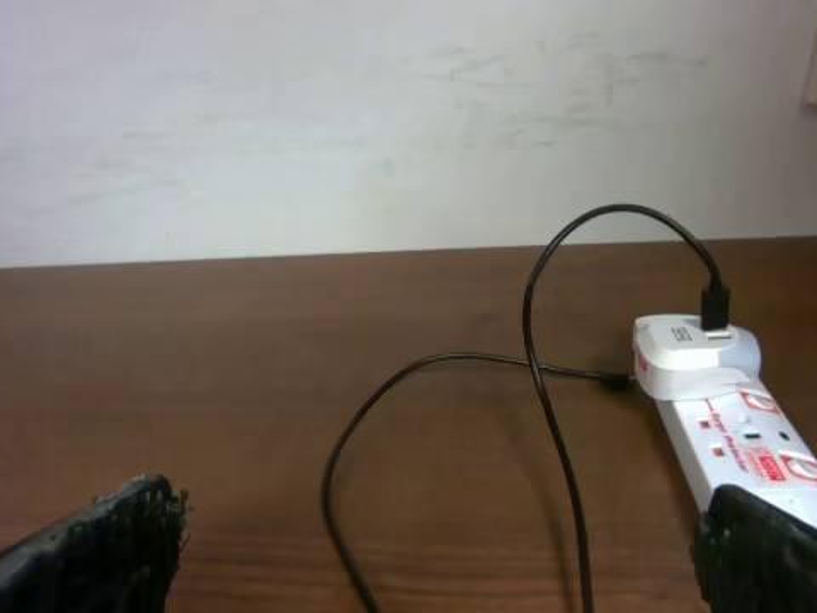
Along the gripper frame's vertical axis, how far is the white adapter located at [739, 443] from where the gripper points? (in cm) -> down 12.4
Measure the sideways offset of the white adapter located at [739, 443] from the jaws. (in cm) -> right 16.1
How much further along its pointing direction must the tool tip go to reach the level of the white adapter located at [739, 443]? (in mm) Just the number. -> 173
